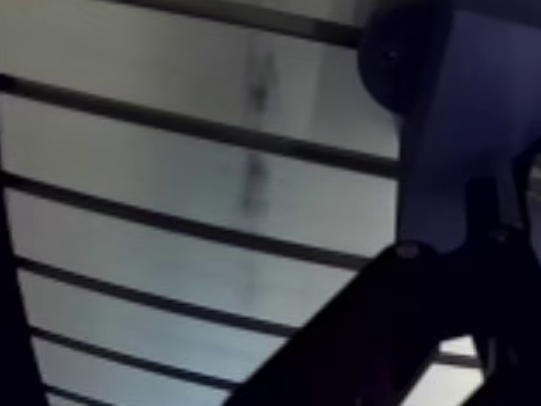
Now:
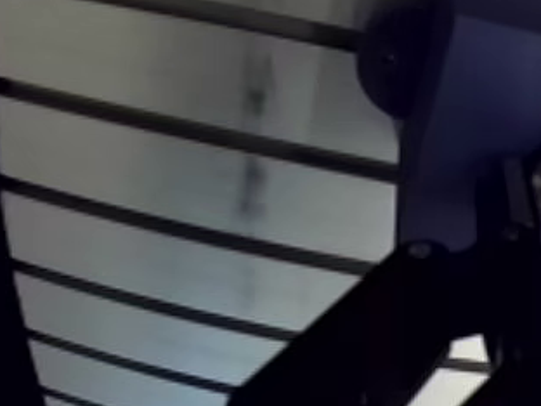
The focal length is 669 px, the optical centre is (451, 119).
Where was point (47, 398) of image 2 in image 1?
[49, 394]
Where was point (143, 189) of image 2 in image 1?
[146, 186]
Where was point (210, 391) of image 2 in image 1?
[212, 387]
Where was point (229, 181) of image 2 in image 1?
[232, 177]
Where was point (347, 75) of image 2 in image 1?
[349, 71]
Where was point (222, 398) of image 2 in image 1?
[223, 395]
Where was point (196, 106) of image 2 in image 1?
[199, 103]
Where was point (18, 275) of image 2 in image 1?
[21, 271]
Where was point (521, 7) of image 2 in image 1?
[520, 3]
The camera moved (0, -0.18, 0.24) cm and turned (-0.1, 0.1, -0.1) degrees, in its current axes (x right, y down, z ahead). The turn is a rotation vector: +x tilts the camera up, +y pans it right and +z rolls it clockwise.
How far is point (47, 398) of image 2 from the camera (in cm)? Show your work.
In image 1: (49, 394)
Lens distortion: too large to triangulate
Depth ≈ 32.1 cm
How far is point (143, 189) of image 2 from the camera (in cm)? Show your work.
In image 1: (146, 186)
Lens distortion: too large to triangulate
Depth ≈ 25.9 cm
